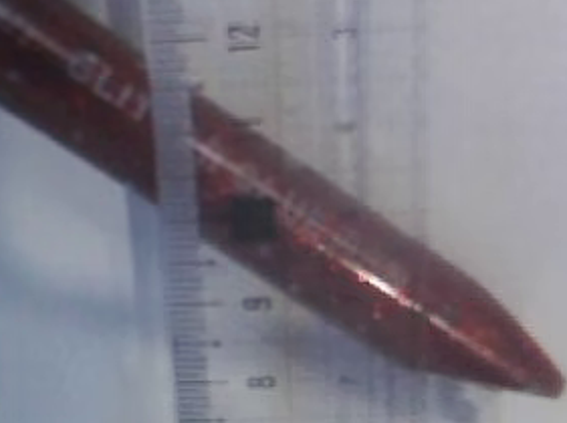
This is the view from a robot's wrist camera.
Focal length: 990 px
The camera is separated from the point at (545, 35) by 11.8 cm.
The camera is separated from the point at (297, 309) by 11.5 cm.
The camera is separated from the point at (396, 413) by 12.2 cm.
The camera is separated from the point at (374, 226) by 11.5 cm.
The camera is separated from the point at (180, 202) by 11.1 cm.
The camera is separated from the point at (559, 53) by 11.8 cm.
The camera depth at the point at (75, 274) is 12.4 cm.
